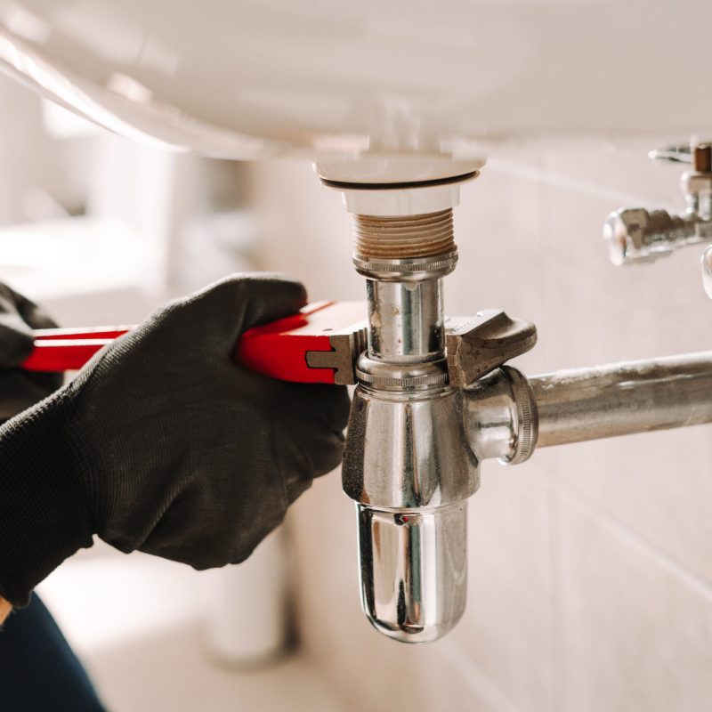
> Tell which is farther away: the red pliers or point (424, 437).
the red pliers
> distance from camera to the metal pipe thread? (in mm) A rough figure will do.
659 millimeters
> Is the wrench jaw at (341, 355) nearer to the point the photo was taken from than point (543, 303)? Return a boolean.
true
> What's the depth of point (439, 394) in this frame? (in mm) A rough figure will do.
695 millimeters
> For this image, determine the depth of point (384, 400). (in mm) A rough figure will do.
693 millimeters
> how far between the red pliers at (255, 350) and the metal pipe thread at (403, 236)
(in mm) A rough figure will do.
161 millimeters
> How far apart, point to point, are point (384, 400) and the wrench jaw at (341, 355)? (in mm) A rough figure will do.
53 millimeters
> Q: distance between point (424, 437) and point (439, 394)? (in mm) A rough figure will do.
20 millimeters
